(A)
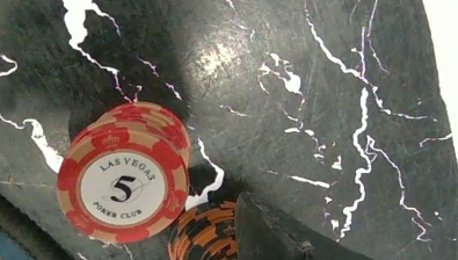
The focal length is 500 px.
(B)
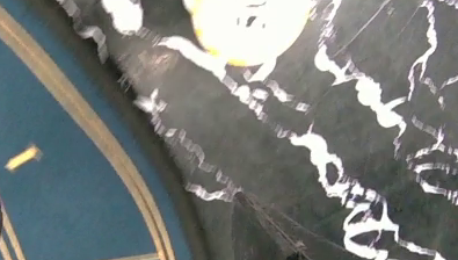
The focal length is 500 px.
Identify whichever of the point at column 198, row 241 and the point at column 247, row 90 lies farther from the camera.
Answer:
The point at column 198, row 241 is farther.
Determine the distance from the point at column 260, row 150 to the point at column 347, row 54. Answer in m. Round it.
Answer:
0.06 m
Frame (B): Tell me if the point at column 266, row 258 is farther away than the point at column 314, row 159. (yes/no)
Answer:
no
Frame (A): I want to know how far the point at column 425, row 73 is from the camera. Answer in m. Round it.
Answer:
Maybe 0.21 m.
